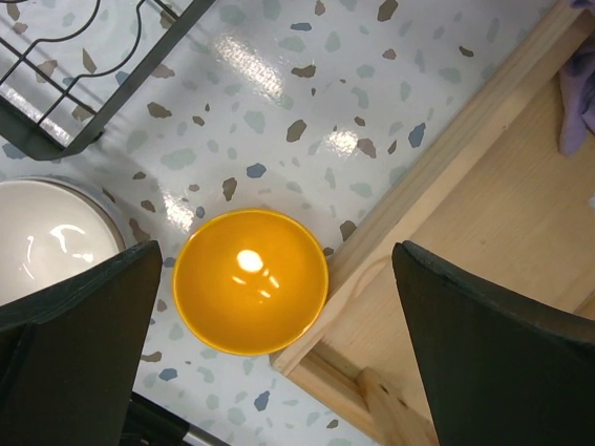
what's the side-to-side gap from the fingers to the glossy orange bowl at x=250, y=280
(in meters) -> Probably 0.022m left.
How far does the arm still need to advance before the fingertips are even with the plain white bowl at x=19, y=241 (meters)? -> Around 0.082m forward.
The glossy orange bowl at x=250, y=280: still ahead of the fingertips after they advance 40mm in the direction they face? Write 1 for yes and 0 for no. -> 1
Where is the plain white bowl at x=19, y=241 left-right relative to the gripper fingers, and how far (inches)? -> 7.2in left, more or less.
